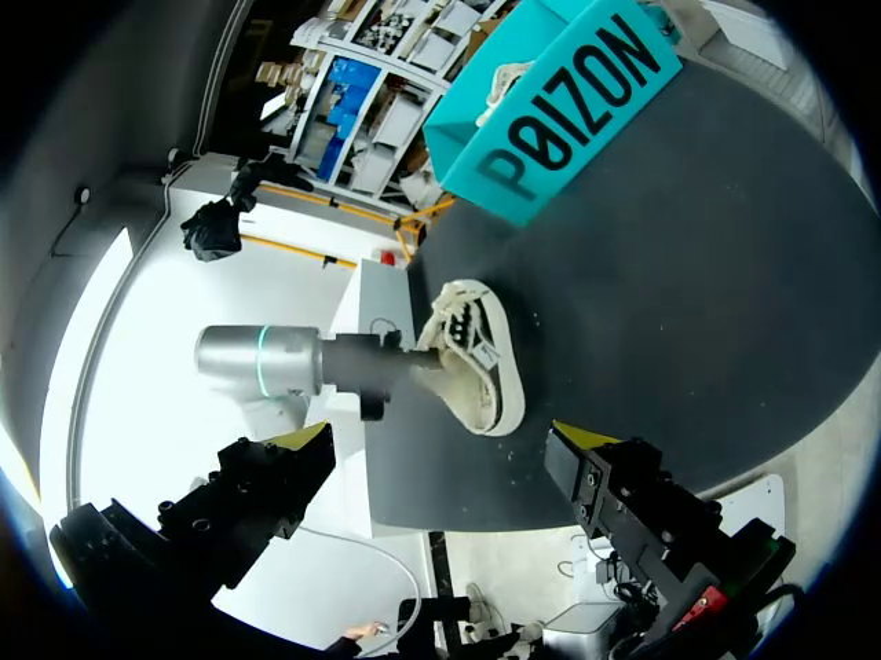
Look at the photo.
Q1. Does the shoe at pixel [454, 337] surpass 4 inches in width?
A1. yes

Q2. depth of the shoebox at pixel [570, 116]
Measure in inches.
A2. 10.3 inches

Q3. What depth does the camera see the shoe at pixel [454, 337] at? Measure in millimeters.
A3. 385 millimeters

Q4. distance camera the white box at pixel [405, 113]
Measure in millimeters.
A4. 1709 millimeters

